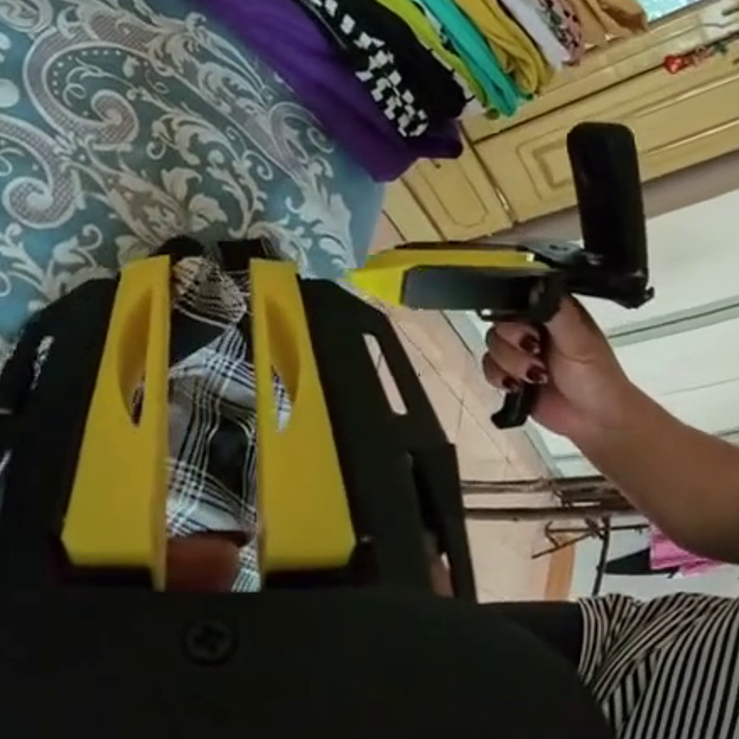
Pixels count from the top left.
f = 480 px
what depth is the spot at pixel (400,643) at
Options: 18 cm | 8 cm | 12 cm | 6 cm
6 cm
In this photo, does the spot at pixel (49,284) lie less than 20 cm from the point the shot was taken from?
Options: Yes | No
No
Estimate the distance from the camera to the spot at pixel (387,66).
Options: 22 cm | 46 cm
46 cm
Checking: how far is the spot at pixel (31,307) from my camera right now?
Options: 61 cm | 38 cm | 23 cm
23 cm
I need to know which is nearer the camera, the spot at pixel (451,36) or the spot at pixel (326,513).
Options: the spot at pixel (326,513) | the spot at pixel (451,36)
the spot at pixel (326,513)
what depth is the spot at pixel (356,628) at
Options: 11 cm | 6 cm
6 cm
